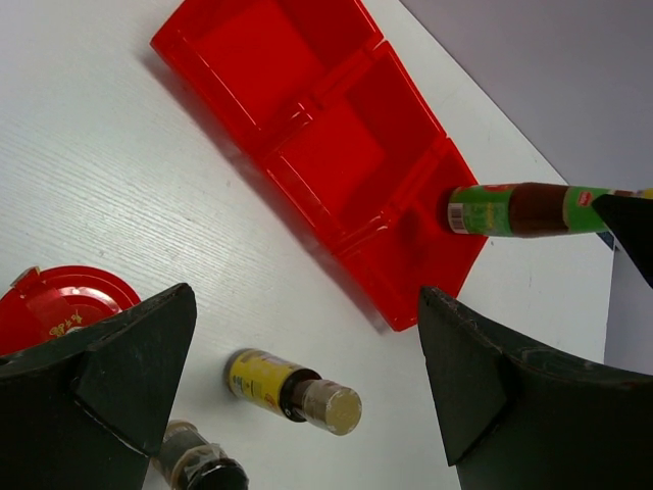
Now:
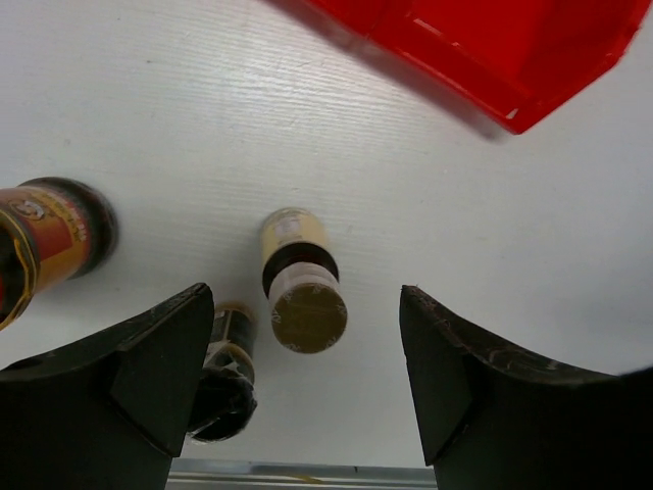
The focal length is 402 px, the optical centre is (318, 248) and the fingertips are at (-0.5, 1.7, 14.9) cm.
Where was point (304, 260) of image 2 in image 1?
[311, 378]
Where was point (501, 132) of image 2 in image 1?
[386, 328]
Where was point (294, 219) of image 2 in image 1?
[273, 355]
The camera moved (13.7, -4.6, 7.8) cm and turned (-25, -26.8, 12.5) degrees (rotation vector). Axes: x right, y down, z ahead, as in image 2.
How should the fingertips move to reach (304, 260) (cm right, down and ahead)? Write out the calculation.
Match in image 1: (311, 378)
Lens distortion: small
Corrected for the turn = (311, 378) rotated by (25, 26.8, -12.5) degrees = (522, 176)
Shift in x = 522 - 304 = 218 px
Pixels from centre = 522 - 318 = 204 px
Depth = (focal length · move right - pixels from centre · move ahead) / shift = (402 · 13.7 - 204 · 7.8) / 218 = (5507.4 - 1591.2) / 218 = 3916.2 / 218 = 18.0 cm
Right of the camera = (x - centre x) · depth / focal length = (304 - 318) · 18.0 / 402 = -0.6 cm
Down from the camera = (y - centre y) · depth / focal length = (260 - 248) · 18.0 / 402 = 0.5 cm
Offset = (right, down, depth) - fingertips = (-0.6, 0.5, 18.0) - (-0.5, 1.7, 14.9) = (-0.1, -1.2, 3.1) cm
Between the fingers? no
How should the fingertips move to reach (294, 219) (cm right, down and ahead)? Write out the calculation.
Match in image 1: (273, 355)
Lens distortion: small
Corrected for the turn = (273, 355) rotated by (25, 26.8, -12.5) degrees = (474, 161)
Shift in x = 474 - 294 = 180 px
Pixels from centre = 474 - 318 = 156 px
Depth = (focal length · move right - pixels from centre · move ahead) / shift = (402 · 13.7 - 156 · 7.8) / 180 = (5507.4 - 1216.8) / 180 = 4290.6 / 180 = 23.8 cm
Right of the camera = (x - centre x) · depth / focal length = (294 - 318) · 23.8 / 402 = -1.4 cm
Down from the camera = (y - centre y) · depth / focal length = (219 - 248) · 23.8 / 402 = -1.7 cm
Offset = (right, down, depth) - fingertips = (-1.4, -1.7, 23.8) - (-0.5, 1.7, 14.9) = (-0.9, -3.4, 8.9) cm
Between the fingers? no
